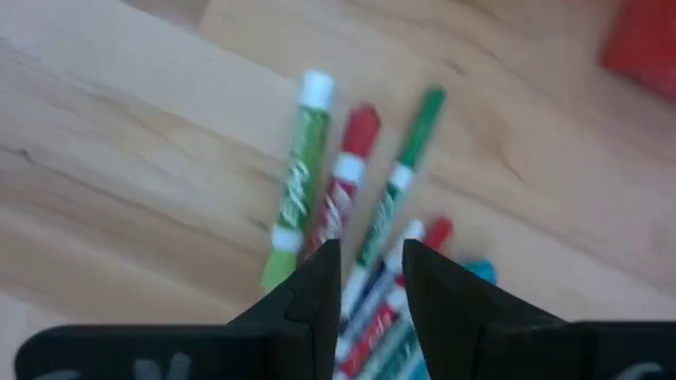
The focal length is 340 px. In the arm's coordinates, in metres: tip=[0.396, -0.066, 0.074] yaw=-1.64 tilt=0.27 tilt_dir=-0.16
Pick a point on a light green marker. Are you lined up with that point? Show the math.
Light green marker: pixel (315, 99)
Going straight down, the gripper lands at: (354, 210)
Error right in the image: about -0.021 m
Error up in the image: about 0.060 m
Image right, in the arm's axes = (cos(yaw), sin(yaw)) = (cos(-1.64), sin(-1.64)) = (-0.069, -0.998)
Image up, in the arm's axes = (-sin(yaw), cos(yaw)) = (0.998, -0.069)
Move = error right * image right + error up * image up = -0.021 * (-0.069, -0.998) + 0.060 * (0.998, -0.069) = (0.061, 0.017) m
Goal = tip + move = (0.396, -0.066) + (0.061, 0.017) = (0.457, -0.049) m
Length of the move = sqrt(0.061^2 + 0.017^2) = 0.063 m
Lined up (within 0.02 m)? 0.063 >= 0.02, so no
